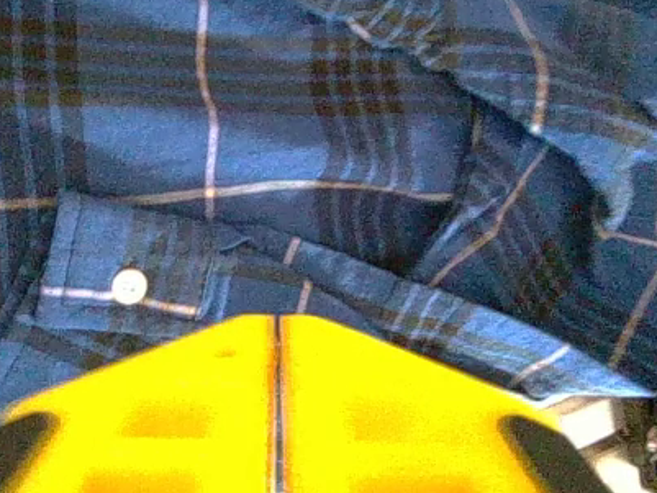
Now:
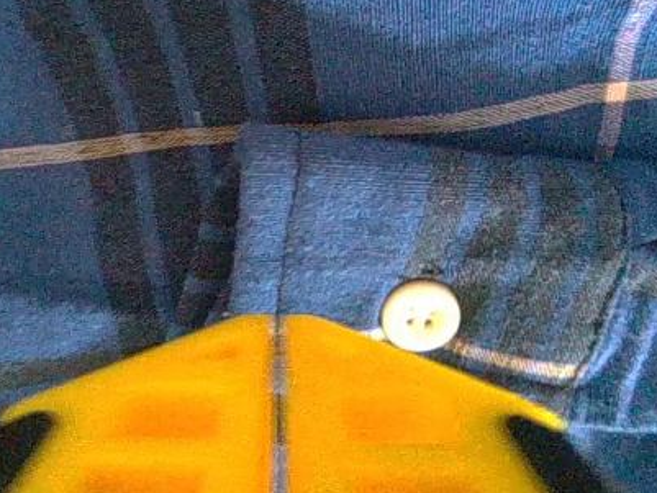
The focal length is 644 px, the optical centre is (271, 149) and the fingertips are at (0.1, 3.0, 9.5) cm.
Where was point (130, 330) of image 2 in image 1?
out of view
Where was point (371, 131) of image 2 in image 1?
[111, 202]
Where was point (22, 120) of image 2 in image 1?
out of view
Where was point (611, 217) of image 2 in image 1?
[206, 239]
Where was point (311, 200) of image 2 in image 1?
[84, 223]
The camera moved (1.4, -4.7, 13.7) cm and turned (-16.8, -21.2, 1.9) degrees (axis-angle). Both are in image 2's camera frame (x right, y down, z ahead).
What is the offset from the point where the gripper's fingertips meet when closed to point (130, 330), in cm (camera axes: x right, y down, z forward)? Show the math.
Same point in image 1: out of view, so can't triangulate
Estimated depth ≈ 10.8 cm
Right of the camera = (x - centre x) · depth / focal length = (130 - 271) · 10.8 / 644 = -2.4 cm
Down from the camera = (y - centre y) · depth / focal length = (330 - 149) · 10.8 / 644 = 3.0 cm
From the fingertips = (right, down, depth) - fingertips = (-2.4, 3.0, 10.8) - (0.1, 3.0, 9.5) = (-2.5, 0.0, 1.3) cm
If I closed now, would that point be between the fingertips? maybe
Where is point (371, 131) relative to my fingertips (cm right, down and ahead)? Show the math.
Same point in image 1: (111, 202)
Lens distortion: small
Without the rotation = (111, 202) rotated by (16.8, 21.2, -1.9) degrees = (353, 11)
Parallax in y = 11 - 131 = -120 px
Pixels from centre = 11 - 149 = -138 px
Depth = (focal length · move down - pixels from centre · move ahead) / parallax = (644 · (-4.7) - (-138) · 13.7) / (-120) = (-3026.8 - (-1890.6)) / (-120) = -1136.2 / (-120) = 9.5 cm
Right of the camera = (x - centre x) · depth / focal length = (371 - 271) · 9.5 / 644 = 1.5 cm
Down from the camera = (y - centre y) · depth / focal length = (131 - 149) · 9.5 / 644 = -0.3 cm
From the fingertips = (right, down, depth) - fingertips = (1.5, -0.3, 9.5) - (0.1, 3.0, 9.5) = (1.4, -3.3, 0.0) cm
If I closed now, would that point be between the fingertips? no
